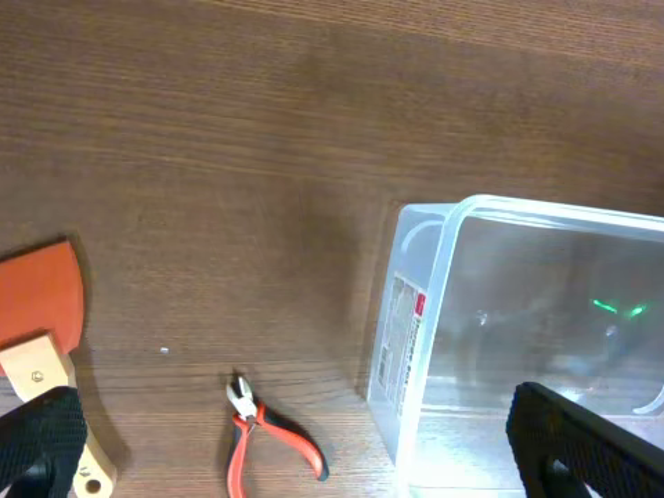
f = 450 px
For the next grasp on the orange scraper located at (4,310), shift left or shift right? Going by the photo, left.
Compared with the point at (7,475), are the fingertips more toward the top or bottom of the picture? The fingertips are closer to the top edge than the point at (7,475).
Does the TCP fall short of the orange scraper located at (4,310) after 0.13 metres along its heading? yes
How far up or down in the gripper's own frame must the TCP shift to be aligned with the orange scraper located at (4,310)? Move the gripper 0.091 metres down.
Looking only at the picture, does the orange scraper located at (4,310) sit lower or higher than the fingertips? The orange scraper located at (4,310) is higher in the picture.
